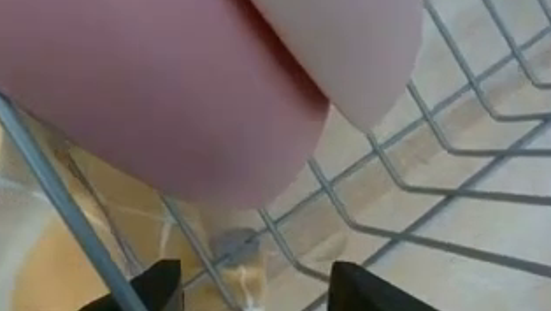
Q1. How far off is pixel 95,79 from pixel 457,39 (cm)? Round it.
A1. about 24 centimeters

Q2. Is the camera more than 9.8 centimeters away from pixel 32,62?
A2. no

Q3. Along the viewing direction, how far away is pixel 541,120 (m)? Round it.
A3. about 0.28 meters

